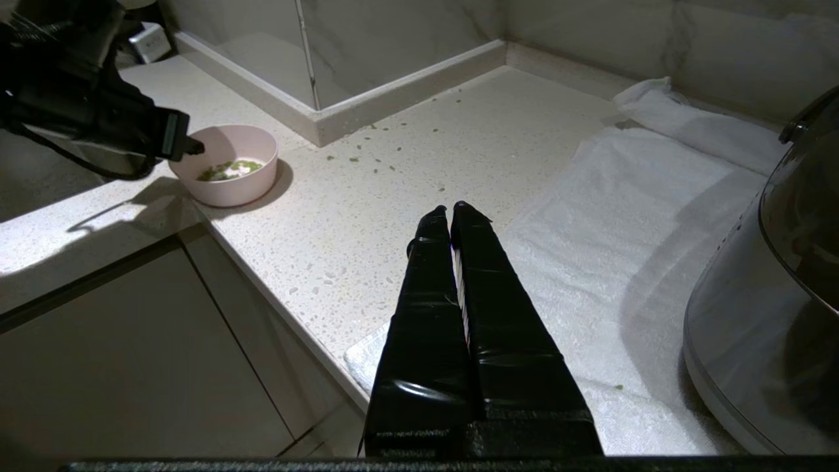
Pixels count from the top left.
The z-distance from the camera to the rice cooker at x=773, y=314 is 23 centimetres.
The pale pink bowl at x=225, y=186 has a width of 12 centimetres.
The photo places the pale pink bowl at x=225, y=186 at a depth of 46 centimetres.
